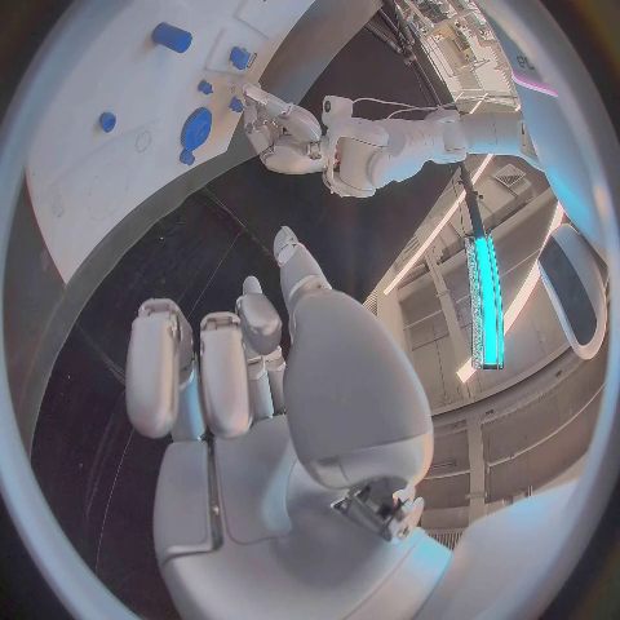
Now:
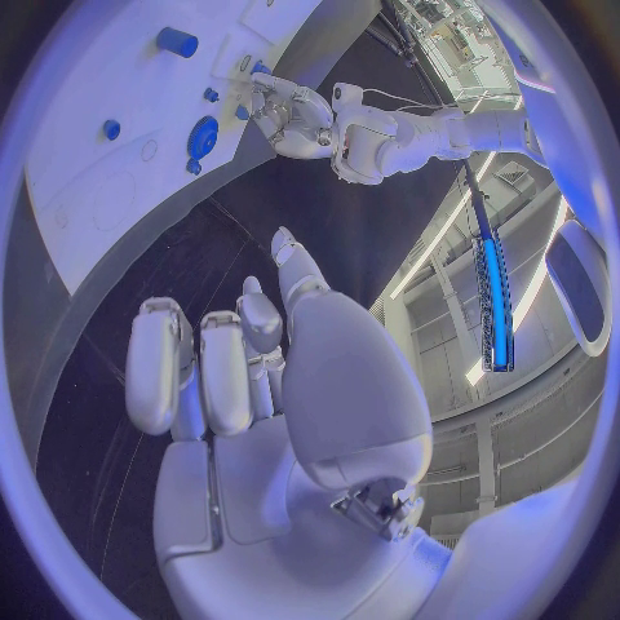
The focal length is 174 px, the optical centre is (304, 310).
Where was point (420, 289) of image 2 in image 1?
[413, 287]
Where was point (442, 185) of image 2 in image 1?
[437, 183]
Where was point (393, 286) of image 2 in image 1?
[386, 282]
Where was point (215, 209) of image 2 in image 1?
[208, 200]
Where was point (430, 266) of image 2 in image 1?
[424, 264]
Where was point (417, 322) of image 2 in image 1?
[410, 318]
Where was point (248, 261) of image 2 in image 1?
[242, 253]
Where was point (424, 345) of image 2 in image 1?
[416, 341]
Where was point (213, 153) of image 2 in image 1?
[207, 144]
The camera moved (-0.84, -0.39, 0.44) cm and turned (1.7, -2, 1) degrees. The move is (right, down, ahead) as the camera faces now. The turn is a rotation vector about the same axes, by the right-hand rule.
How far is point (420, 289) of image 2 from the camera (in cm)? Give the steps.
Match in image 1: (413, 287)
Lens distortion: too large to triangulate
Estimated depth ≈ 268.0 cm
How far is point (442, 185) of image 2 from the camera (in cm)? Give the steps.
Match in image 1: (437, 183)
Lens distortion: too large to triangulate
Estimated depth ≈ 99.8 cm
